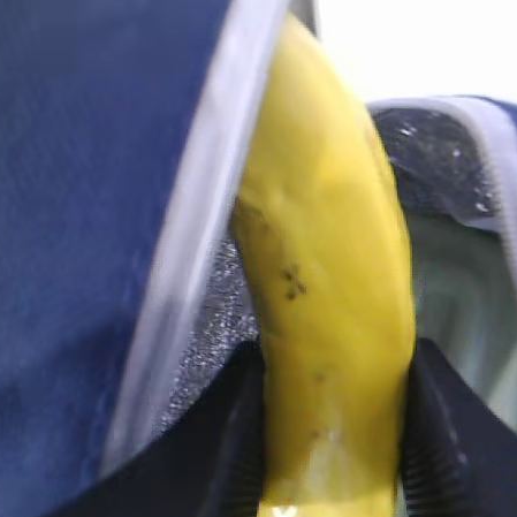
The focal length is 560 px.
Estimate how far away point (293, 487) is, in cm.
9.8
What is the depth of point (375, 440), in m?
0.098
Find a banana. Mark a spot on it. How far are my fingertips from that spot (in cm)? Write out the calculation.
Where the fingertips would meet: at (332, 373), depth ≈ 12.1 cm
Banana: at (318, 219), depth ≈ 9.1 cm
Forward = object depth − fingertip depth = 9.1 − 12.1 = -3.0 cm
Right of the fingertips ≈ -0.2 cm
Down from the fingertips ≈ -3.1 cm
Total distance = √(forward² + right² + down²) = √((-3.0)² + (-0.2)² + (-3.1)²) = 4.3 cm
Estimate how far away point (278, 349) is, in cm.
9.7
